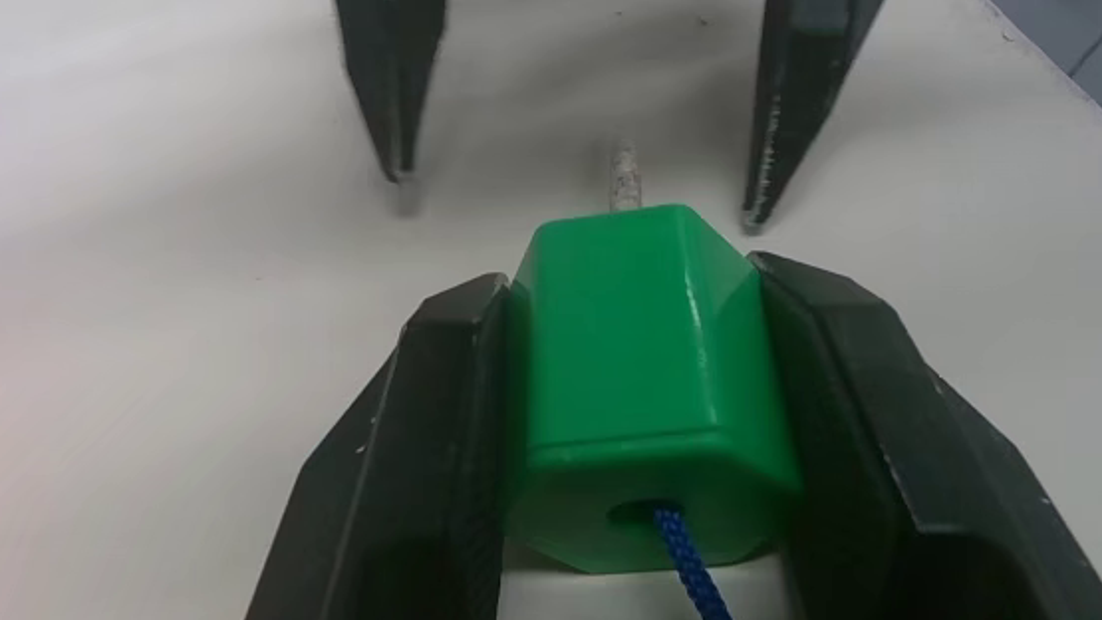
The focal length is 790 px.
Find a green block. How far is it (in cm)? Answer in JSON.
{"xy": [650, 376], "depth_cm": 7.3}
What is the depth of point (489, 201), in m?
0.127
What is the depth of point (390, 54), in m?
0.114
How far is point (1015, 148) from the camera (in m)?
0.122
